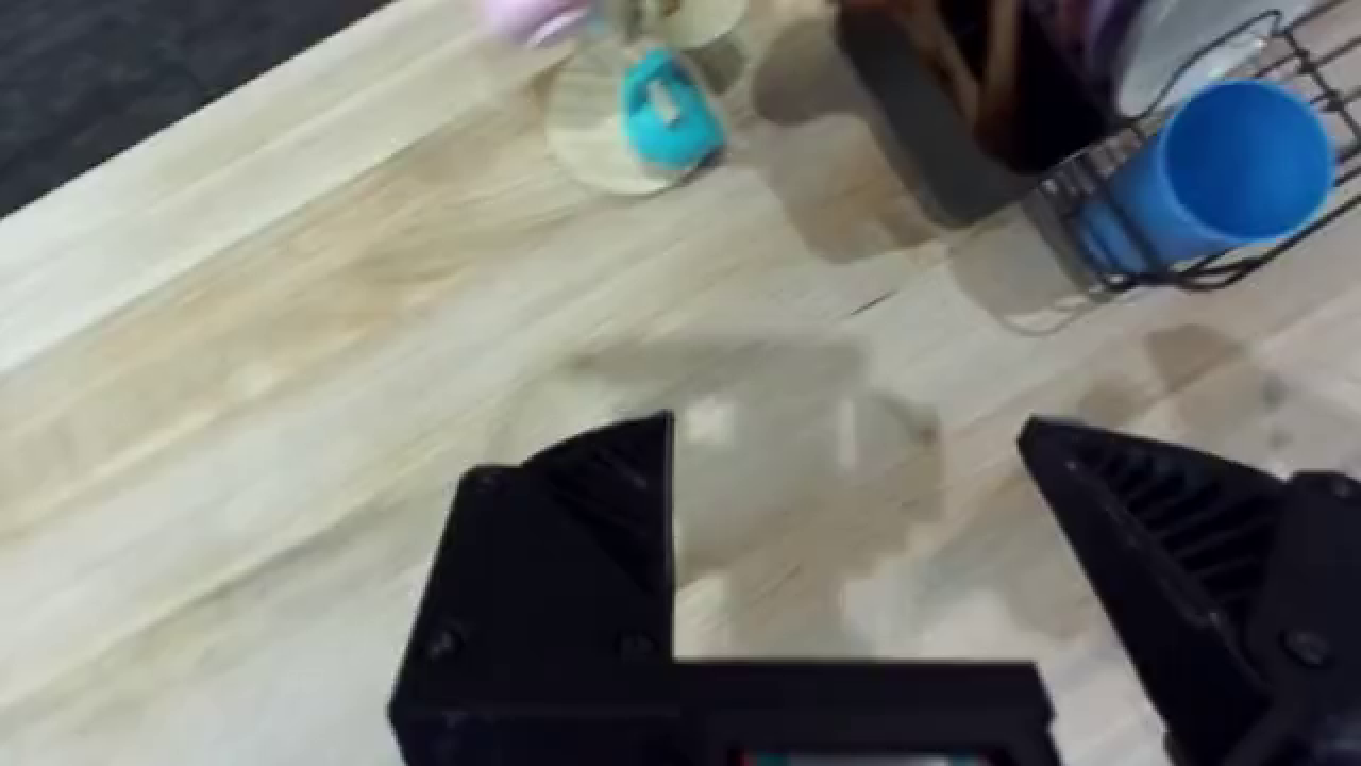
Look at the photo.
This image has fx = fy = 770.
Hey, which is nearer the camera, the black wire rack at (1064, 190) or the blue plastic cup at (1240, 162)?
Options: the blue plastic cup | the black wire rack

the blue plastic cup

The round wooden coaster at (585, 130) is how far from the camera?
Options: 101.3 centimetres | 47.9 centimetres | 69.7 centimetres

47.9 centimetres

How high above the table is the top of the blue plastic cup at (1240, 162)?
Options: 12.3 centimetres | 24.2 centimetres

12.3 centimetres

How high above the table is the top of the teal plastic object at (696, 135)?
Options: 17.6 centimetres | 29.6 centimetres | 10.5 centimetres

10.5 centimetres

